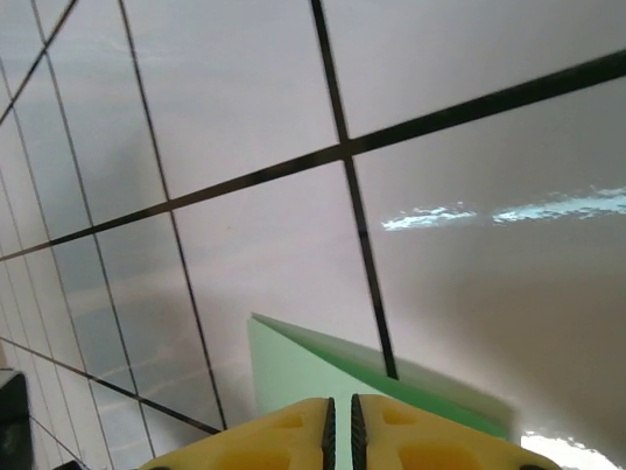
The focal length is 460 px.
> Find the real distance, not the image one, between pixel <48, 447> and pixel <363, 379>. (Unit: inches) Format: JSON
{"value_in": 23.0}
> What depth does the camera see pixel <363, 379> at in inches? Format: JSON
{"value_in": 4.9}
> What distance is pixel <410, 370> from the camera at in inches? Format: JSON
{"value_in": 4.4}
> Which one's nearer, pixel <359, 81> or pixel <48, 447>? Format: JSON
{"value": "pixel <359, 81>"}
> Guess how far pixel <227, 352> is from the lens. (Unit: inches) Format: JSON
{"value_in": 7.0}
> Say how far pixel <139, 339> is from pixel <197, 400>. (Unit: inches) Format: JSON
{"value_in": 2.3}
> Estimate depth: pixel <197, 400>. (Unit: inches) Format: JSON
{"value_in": 8.2}
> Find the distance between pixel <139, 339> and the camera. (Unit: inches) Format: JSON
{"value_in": 9.7}
